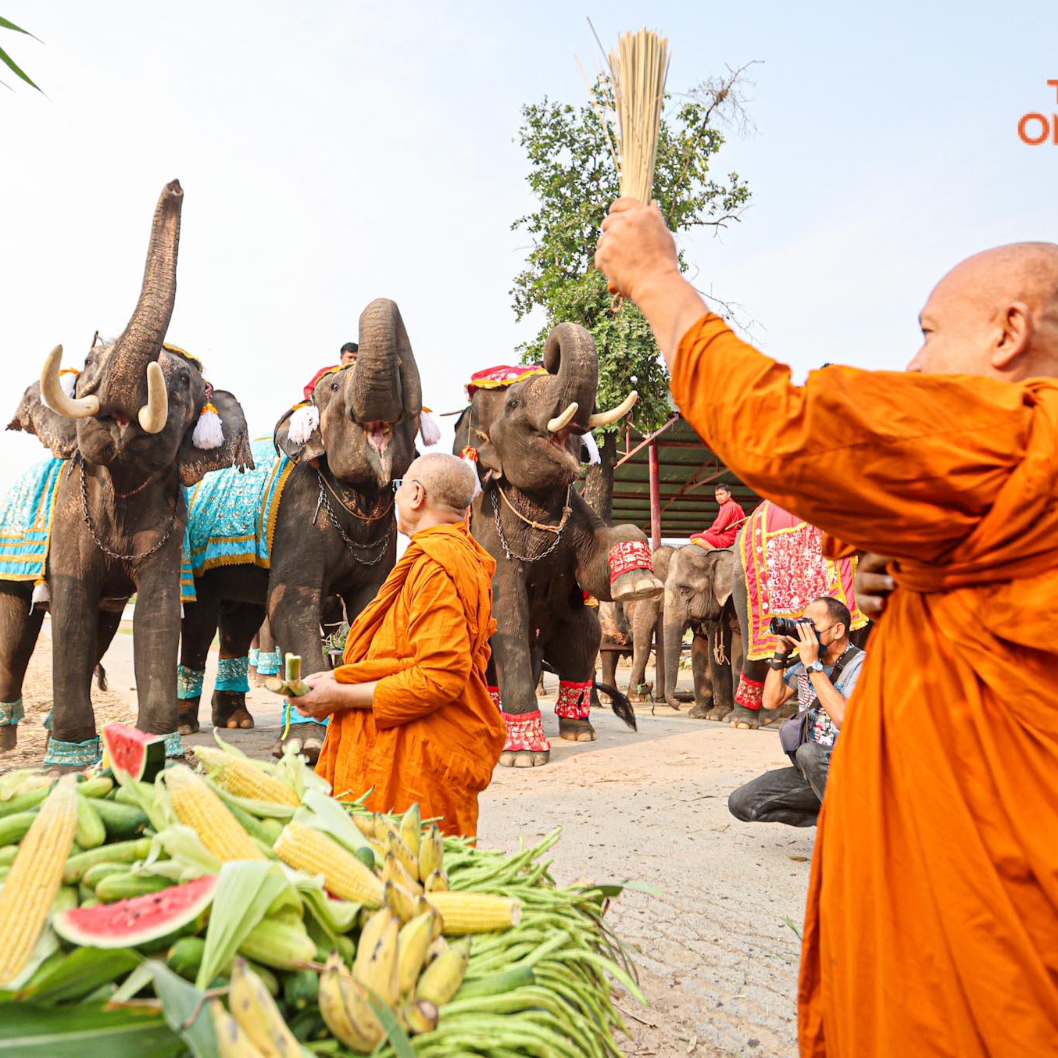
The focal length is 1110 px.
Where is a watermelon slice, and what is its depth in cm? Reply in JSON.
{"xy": [136, 916], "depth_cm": 119.0}
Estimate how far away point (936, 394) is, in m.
1.442
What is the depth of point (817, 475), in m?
1.432
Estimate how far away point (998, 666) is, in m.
1.479
